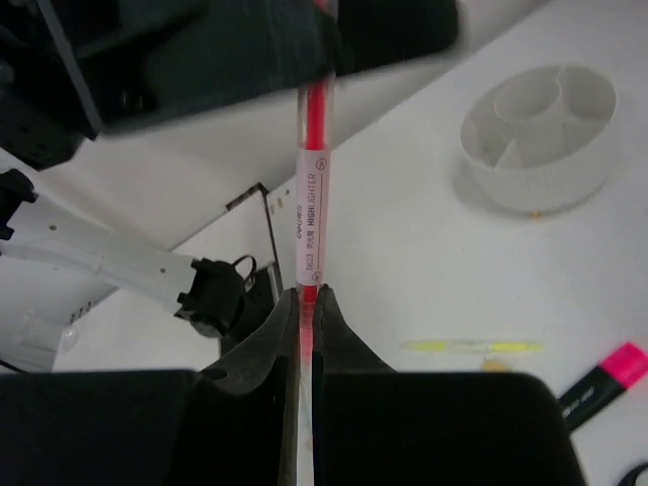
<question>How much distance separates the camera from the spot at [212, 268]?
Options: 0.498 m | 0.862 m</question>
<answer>0.498 m</answer>
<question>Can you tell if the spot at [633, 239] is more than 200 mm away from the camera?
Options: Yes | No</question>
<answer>Yes</answer>
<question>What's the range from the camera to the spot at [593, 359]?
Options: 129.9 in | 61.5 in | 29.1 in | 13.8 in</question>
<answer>13.8 in</answer>
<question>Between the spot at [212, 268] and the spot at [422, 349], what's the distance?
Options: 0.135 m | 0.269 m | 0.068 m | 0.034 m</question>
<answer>0.269 m</answer>
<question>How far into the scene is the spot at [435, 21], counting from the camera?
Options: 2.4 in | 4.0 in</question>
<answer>4.0 in</answer>
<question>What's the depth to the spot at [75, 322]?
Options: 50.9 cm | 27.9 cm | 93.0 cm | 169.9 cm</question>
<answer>93.0 cm</answer>
